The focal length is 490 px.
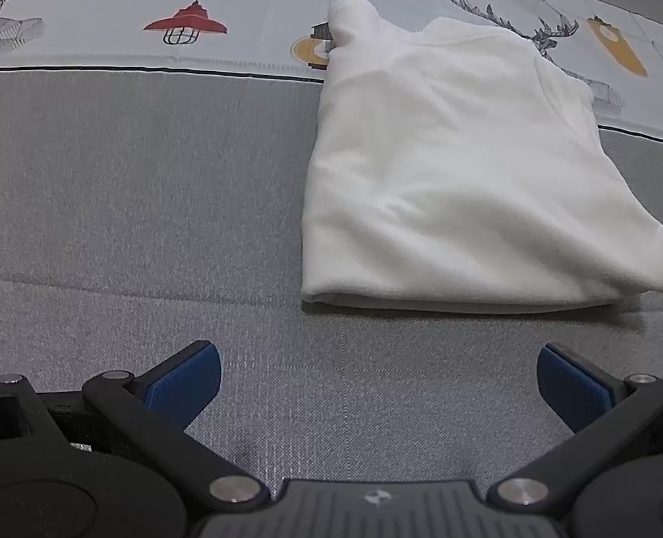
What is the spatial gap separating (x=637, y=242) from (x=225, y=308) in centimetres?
25.9

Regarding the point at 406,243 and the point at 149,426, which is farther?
the point at 406,243

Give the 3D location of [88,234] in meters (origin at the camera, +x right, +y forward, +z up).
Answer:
(-0.158, 0.287, 0.019)

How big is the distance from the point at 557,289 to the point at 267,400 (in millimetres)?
183

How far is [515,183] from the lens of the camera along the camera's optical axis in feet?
0.960

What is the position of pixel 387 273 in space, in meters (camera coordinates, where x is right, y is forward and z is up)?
(0.031, 0.268, -0.003)

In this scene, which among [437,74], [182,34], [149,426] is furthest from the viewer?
[182,34]

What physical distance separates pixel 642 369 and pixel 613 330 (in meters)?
0.036

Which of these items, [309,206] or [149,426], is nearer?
[149,426]

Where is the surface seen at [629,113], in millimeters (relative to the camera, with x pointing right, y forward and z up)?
(323, 437, 166)

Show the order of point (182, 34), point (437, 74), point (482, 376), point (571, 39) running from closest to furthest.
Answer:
point (482, 376)
point (437, 74)
point (182, 34)
point (571, 39)

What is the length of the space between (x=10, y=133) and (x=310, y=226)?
0.863ft

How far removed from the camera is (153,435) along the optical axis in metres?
0.077

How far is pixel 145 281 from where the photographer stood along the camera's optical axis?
277mm

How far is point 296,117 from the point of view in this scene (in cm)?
35.9

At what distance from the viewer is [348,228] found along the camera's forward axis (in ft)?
0.894

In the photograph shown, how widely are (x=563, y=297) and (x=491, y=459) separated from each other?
4.31 inches

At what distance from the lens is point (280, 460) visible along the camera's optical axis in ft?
0.778

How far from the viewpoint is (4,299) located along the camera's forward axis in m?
0.255

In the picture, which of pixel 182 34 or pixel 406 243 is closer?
pixel 406 243

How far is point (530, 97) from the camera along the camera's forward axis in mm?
345

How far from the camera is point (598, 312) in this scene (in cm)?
30.3

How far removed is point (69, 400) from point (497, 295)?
24.0 cm
